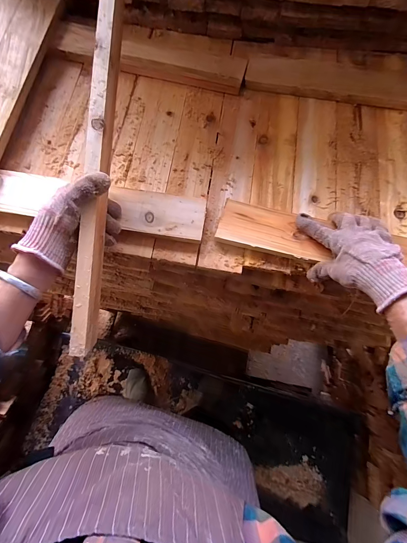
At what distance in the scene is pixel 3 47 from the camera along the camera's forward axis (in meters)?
0.460

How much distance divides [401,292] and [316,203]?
0.678 ft

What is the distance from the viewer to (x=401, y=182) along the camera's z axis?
0.498 meters

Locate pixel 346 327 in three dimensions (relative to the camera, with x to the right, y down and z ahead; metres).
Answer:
(0.328, 0.126, 0.667)

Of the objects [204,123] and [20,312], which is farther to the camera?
[204,123]

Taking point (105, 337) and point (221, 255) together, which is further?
point (105, 337)

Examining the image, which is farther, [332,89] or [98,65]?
[332,89]

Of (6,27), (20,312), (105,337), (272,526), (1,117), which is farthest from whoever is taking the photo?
(105,337)

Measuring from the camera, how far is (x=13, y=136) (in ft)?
1.462

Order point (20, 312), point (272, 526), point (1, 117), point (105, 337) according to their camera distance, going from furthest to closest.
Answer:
point (105, 337) → point (1, 117) → point (20, 312) → point (272, 526)

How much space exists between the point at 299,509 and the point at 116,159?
1.424 m

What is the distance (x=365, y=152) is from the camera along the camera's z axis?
50.7 cm

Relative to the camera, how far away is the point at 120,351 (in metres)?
1.167

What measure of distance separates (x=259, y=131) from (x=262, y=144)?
2.8 cm

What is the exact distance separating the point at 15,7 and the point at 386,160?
76.0 cm

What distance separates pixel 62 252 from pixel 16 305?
0.258 feet

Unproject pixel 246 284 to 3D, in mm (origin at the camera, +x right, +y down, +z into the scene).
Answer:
(80, 22, 543)

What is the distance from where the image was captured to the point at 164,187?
1.545 ft

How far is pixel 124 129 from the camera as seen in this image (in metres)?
0.491

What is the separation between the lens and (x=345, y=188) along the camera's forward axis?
490mm

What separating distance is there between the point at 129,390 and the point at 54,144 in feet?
3.147

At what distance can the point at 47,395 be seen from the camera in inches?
45.38

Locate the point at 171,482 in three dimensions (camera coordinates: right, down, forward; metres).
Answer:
(-0.031, 0.199, 0.271)
